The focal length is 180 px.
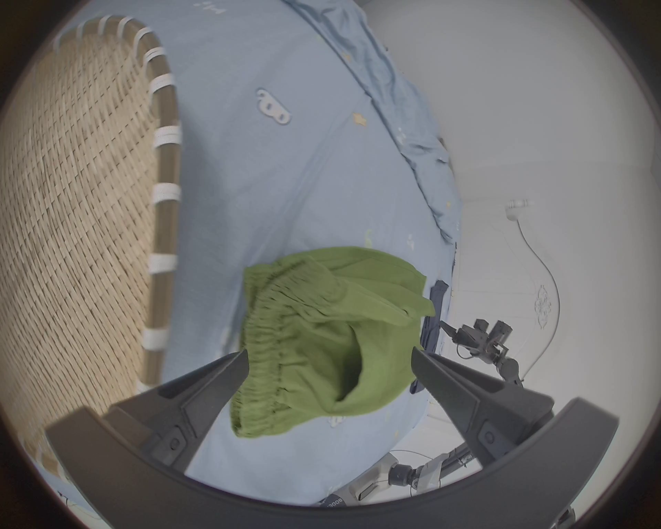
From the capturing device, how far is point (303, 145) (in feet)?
0.617

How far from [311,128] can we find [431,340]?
2.373 ft

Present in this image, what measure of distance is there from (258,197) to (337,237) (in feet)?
0.368

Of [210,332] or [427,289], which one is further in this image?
[427,289]

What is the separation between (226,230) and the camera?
0.438 feet

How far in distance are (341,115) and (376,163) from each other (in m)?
0.113

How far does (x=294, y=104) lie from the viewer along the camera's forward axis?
176 mm

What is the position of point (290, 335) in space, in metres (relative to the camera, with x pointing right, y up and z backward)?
(-0.037, -0.066, -0.157)

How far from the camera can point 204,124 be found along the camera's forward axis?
109 millimetres

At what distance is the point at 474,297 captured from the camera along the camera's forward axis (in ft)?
2.788

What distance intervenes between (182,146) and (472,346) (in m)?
0.657

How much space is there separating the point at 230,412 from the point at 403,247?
417 millimetres

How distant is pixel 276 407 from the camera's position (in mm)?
140

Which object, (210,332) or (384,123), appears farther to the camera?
(384,123)

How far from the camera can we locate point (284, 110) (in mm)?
166

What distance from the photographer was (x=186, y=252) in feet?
0.364

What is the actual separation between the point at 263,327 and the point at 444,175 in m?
0.765

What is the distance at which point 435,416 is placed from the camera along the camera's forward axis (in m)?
0.693

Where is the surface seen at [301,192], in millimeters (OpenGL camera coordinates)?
(-32, 81, -189)

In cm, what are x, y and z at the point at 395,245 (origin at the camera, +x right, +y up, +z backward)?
(13.4, 4.2, -35.9)

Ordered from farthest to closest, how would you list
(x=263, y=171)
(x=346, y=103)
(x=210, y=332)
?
(x=346, y=103) > (x=263, y=171) > (x=210, y=332)

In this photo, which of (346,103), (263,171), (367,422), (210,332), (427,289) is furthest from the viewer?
(427,289)

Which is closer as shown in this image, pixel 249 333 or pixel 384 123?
pixel 249 333
